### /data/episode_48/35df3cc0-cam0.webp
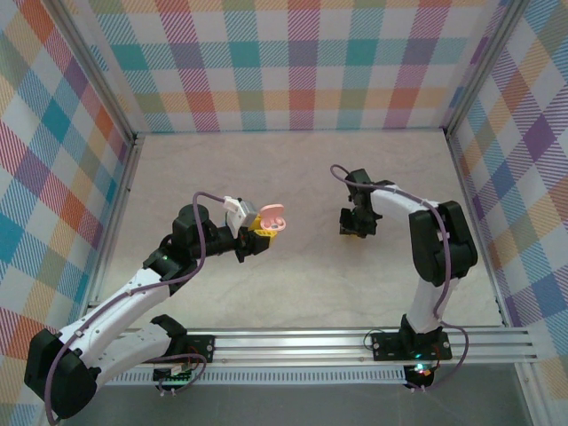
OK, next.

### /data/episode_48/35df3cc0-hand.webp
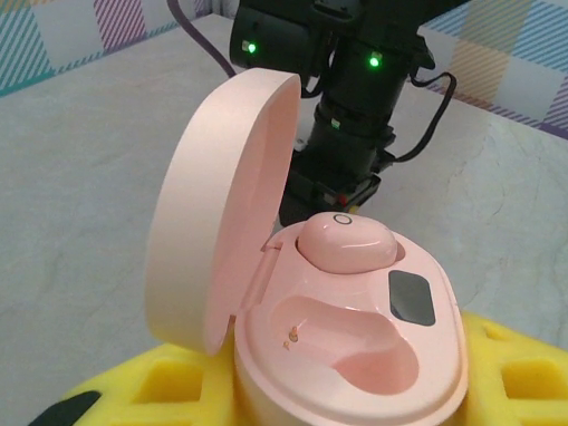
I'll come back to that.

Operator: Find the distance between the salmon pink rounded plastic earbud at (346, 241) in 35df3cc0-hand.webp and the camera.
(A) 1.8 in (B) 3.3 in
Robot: B
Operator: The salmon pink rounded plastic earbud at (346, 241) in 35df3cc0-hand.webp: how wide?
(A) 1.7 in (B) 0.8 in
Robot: B
